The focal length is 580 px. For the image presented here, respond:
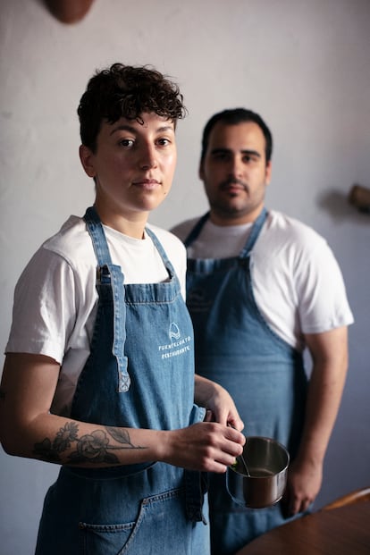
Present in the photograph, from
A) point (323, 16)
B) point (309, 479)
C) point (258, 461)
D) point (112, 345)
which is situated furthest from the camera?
point (323, 16)

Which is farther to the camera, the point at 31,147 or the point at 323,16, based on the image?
the point at 323,16

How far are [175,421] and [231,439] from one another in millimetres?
131

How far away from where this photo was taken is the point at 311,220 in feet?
6.85

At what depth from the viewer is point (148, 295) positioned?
1045mm

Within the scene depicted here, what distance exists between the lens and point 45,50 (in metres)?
1.55

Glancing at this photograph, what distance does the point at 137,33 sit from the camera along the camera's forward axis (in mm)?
1697

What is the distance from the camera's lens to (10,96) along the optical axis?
4.97 ft

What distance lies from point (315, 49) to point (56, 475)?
164 cm

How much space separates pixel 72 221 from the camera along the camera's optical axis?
1042 mm

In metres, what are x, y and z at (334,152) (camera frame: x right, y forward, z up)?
(0.54, 2.08, 0.45)

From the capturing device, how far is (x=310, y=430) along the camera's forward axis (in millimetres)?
1555

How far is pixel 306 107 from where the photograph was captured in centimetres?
203

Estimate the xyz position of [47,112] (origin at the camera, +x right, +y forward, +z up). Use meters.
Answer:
(-0.37, 1.57, 0.45)

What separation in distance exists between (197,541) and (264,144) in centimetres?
108

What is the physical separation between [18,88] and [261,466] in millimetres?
1122

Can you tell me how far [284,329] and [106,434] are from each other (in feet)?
2.37

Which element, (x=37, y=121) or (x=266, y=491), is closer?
(x=266, y=491)

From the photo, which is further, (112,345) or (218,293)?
(218,293)

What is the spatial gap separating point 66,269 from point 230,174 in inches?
31.4

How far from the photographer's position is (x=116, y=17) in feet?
5.44

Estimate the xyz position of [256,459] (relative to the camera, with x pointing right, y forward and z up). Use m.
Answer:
(0.15, 1.20, -0.38)

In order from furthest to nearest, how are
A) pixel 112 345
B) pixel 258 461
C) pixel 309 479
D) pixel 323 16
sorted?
1. pixel 323 16
2. pixel 309 479
3. pixel 258 461
4. pixel 112 345
